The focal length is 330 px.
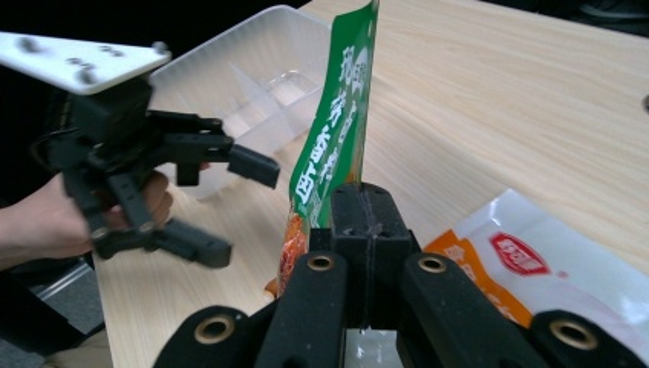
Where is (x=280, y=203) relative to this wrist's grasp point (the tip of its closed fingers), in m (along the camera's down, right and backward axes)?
(0.013, -0.053, -0.228)

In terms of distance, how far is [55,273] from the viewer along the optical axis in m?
1.23

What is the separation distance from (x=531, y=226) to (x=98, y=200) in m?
0.28

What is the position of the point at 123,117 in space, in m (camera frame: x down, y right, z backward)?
(-0.041, -0.124, -0.204)

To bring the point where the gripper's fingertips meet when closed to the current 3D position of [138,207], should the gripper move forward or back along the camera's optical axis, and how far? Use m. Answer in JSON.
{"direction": "forward", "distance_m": 0.079}

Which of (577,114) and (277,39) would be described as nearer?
(577,114)

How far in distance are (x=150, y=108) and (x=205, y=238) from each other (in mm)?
288

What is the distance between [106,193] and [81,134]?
0.04 m

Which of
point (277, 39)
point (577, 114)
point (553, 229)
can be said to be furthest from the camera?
point (277, 39)

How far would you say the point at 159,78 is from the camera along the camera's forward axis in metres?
0.40

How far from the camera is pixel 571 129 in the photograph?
30.4cm

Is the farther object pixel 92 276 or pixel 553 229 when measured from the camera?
pixel 92 276

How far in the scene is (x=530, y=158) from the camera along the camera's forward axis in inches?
11.64

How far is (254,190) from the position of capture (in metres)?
0.36

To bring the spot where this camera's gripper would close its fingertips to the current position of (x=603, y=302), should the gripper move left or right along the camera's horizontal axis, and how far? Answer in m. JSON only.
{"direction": "right", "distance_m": 0.142}

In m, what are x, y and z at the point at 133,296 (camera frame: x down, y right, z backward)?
(0.108, -0.182, -0.316)

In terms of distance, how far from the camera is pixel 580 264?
0.20 m

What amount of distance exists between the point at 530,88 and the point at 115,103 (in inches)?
14.86

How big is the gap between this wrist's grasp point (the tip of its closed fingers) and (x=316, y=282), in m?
0.05

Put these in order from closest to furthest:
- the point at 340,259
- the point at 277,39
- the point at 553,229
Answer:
1. the point at 340,259
2. the point at 553,229
3. the point at 277,39

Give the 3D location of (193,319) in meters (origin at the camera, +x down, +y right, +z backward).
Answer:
(0.023, -0.022, -0.057)

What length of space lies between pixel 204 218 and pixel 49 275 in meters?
1.27

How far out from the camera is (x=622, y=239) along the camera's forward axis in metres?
0.23

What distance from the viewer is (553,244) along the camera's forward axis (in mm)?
217

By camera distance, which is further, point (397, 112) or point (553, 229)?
point (397, 112)

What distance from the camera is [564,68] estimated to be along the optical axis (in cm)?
35.5

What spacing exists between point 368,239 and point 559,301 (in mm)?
172
